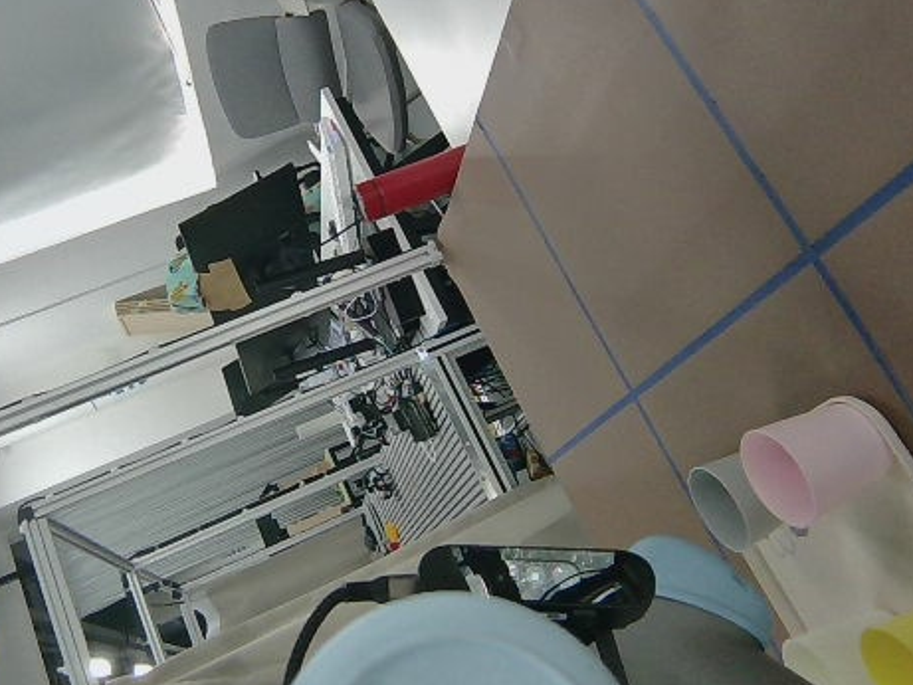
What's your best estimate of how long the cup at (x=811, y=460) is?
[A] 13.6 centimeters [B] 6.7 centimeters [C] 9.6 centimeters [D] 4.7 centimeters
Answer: [C]
